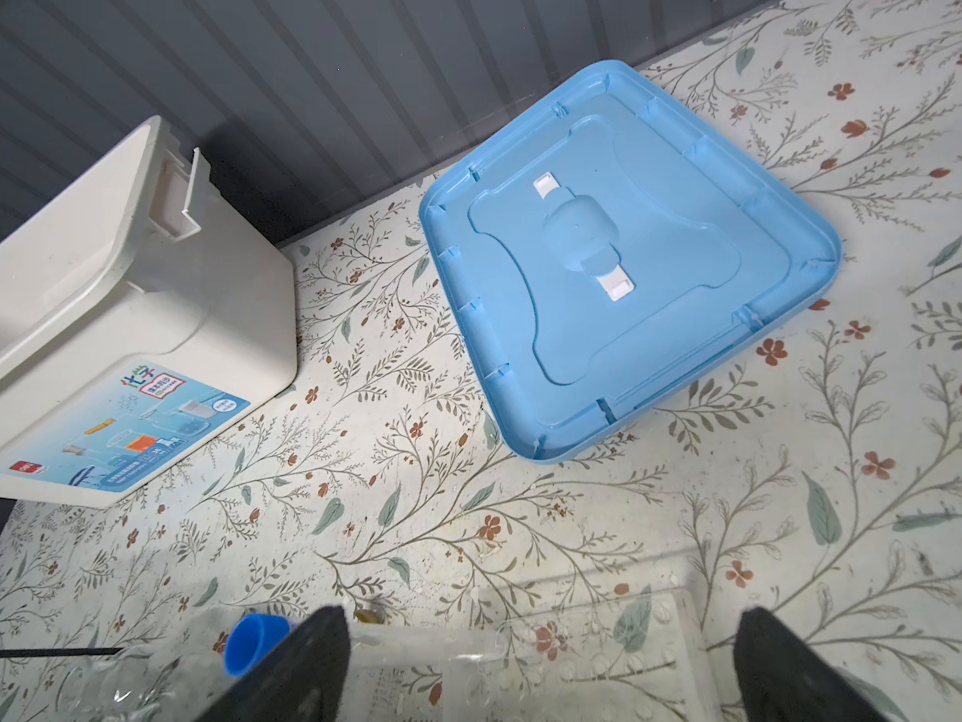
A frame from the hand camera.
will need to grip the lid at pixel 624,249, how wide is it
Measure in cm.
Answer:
Something like 24.9 centimetres.
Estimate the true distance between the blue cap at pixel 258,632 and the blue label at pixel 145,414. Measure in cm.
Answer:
That's roughly 37.8 centimetres.
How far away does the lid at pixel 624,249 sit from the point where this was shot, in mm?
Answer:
Estimated at 341 millimetres.
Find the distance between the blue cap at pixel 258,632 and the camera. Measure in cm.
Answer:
Approximately 13.1 centimetres.
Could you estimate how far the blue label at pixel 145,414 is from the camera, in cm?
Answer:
Looks like 39.3 centimetres.
